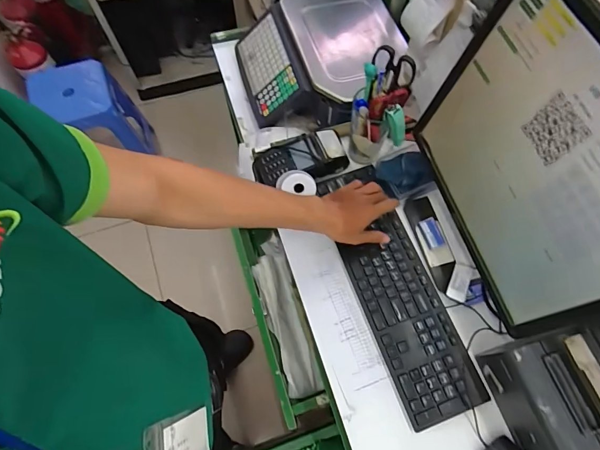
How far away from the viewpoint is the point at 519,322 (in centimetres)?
48.1

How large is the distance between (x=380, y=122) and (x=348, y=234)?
191 mm

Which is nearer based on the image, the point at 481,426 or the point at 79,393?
the point at 79,393

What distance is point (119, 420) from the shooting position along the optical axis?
12.63 inches

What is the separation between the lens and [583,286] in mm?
390

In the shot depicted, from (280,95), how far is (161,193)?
57.0cm

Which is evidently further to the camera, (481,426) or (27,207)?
(481,426)

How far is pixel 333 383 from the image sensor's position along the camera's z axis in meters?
0.567

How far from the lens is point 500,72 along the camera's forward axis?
45.7 cm

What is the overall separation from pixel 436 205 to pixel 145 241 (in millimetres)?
1309

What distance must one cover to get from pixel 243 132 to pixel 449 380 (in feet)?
2.341

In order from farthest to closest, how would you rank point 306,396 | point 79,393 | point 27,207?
point 306,396, point 79,393, point 27,207

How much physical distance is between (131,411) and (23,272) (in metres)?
0.165

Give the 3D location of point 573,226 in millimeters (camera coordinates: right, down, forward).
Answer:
(304, 2, 391)

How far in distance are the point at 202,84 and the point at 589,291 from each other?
1847 millimetres

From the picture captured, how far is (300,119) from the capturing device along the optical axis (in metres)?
0.882

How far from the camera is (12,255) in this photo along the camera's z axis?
247 millimetres

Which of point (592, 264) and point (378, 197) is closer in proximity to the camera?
point (592, 264)

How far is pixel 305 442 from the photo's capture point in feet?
2.256

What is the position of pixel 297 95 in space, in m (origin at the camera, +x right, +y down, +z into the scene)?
(-0.005, -0.299, 0.844)

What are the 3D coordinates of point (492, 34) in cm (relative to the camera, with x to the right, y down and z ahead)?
(24.2, -23.9, 44.8)

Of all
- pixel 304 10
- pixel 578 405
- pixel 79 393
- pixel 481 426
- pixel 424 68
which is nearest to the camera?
pixel 79 393

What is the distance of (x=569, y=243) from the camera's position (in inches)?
15.75
